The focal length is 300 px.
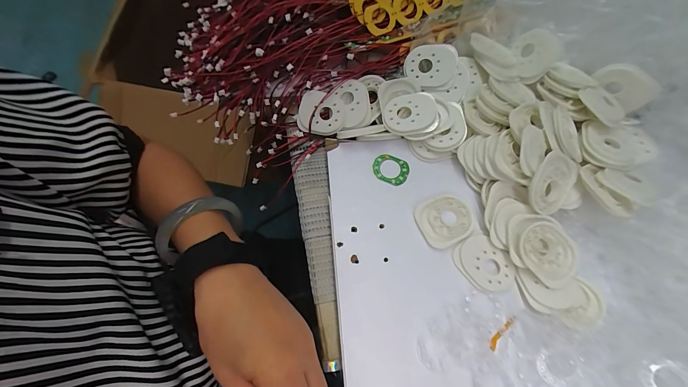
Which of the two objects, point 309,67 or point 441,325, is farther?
point 309,67

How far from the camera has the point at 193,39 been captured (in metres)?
0.385

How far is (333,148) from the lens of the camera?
326 millimetres

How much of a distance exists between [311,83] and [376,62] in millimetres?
80

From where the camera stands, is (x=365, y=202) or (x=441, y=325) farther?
(x=365, y=202)

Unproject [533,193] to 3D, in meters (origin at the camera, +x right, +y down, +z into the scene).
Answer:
(0.177, 0.000, 0.275)

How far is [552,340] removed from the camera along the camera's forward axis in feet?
0.826

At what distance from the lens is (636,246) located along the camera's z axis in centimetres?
28.1

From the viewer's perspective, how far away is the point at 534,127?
284 millimetres

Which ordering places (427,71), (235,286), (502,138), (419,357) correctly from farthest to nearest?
(427,71) → (502,138) → (419,357) → (235,286)

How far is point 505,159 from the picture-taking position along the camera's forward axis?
0.287 m

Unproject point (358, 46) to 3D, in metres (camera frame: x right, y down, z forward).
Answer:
(0.017, -0.167, 0.338)

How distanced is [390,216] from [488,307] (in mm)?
122

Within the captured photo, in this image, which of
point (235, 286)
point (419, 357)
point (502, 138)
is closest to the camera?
point (235, 286)

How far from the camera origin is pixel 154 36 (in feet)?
3.190

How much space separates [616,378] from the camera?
252 millimetres

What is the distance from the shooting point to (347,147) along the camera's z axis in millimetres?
326

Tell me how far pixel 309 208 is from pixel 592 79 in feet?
1.126

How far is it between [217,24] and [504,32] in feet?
1.168

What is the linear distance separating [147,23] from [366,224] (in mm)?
1107

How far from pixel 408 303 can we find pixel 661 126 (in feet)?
1.117

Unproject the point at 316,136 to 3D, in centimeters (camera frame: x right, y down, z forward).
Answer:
(-3.2, -6.7, 34.9)
